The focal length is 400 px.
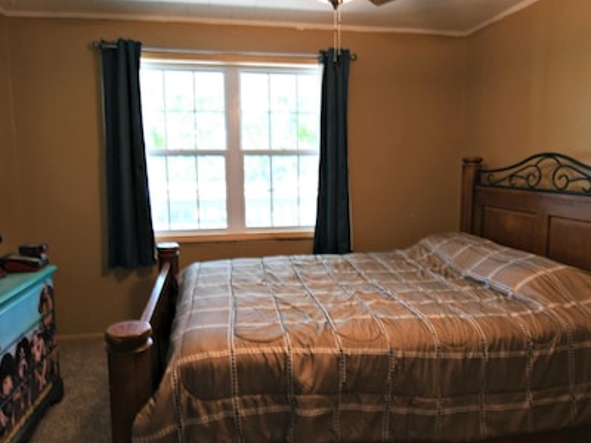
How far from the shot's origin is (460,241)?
270 centimetres

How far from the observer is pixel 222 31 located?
3.14 metres

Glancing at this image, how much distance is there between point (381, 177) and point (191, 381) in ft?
8.37

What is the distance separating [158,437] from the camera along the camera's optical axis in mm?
1361

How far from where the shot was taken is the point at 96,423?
2.29m

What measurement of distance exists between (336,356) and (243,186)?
215 centimetres

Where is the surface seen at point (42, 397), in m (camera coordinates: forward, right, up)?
(2.29, -1.41, -0.98)

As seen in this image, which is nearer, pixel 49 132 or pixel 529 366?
pixel 529 366

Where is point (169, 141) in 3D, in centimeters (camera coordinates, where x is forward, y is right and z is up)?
(330, -103, 66)

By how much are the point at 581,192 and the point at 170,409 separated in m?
2.35

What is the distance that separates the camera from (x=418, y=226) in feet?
11.9

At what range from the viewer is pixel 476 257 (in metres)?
2.41

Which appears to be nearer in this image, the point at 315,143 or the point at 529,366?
the point at 529,366

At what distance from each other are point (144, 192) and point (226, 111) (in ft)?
3.06

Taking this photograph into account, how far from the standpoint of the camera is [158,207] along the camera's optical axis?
336 centimetres

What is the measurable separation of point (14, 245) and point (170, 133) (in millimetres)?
1406

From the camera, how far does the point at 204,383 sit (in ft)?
4.71

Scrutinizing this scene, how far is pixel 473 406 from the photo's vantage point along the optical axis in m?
1.61

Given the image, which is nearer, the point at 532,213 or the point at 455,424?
the point at 455,424

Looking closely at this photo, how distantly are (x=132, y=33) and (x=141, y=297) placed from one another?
206 cm

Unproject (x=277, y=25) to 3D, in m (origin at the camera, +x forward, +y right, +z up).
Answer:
(3.20, -0.15, 1.58)

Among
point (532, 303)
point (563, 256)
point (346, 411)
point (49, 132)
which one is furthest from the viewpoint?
point (49, 132)

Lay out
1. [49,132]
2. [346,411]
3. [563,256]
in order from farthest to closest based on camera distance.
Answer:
[49,132] → [563,256] → [346,411]
